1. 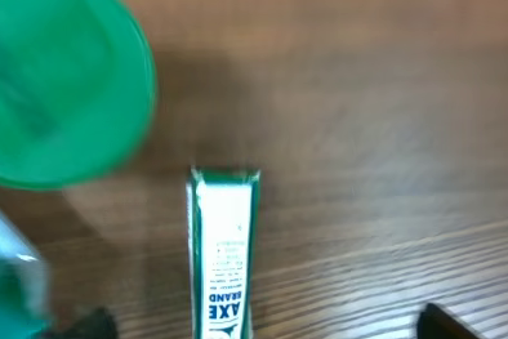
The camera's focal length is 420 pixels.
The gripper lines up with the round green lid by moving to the left.
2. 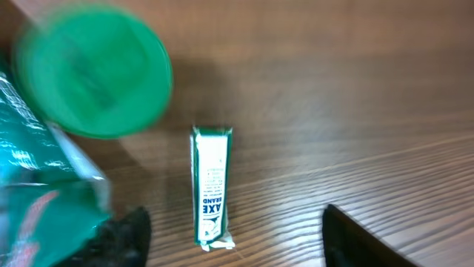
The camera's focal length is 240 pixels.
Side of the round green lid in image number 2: left.
